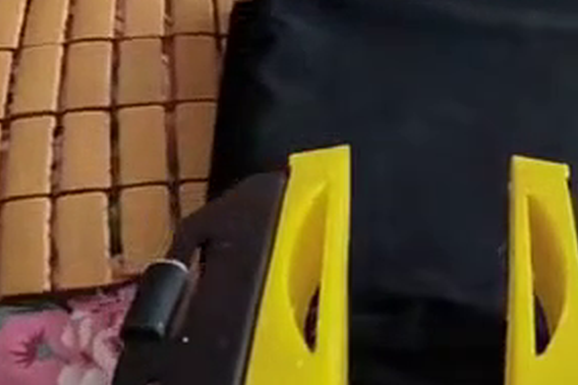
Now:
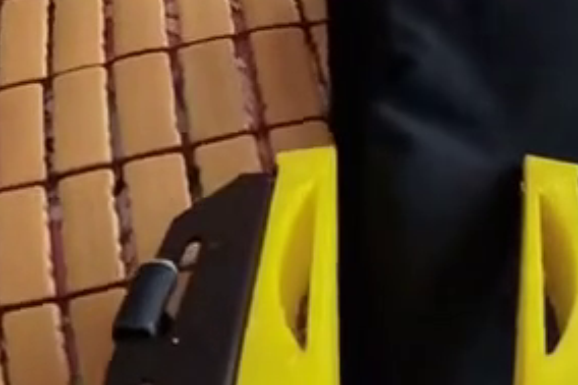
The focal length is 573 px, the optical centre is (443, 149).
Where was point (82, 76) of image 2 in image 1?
[44, 50]
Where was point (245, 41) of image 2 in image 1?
[170, 42]
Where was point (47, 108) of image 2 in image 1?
[13, 70]
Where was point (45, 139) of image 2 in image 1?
[8, 91]
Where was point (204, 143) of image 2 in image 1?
[126, 107]
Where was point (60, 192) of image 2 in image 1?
[12, 129]
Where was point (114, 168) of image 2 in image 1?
[57, 116]
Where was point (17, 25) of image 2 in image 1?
[0, 8]
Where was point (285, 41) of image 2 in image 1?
[200, 45]
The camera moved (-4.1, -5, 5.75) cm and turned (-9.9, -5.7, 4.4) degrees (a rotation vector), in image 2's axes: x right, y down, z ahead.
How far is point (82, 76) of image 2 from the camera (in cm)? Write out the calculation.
Match in image 1: (44, 50)
Lens distortion: too large to triangulate
Depth by eye ≈ 19.4 cm
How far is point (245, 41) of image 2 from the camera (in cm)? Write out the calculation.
Match in image 1: (170, 42)
Lens distortion: too large to triangulate
Depth by eye ≈ 21.4 cm
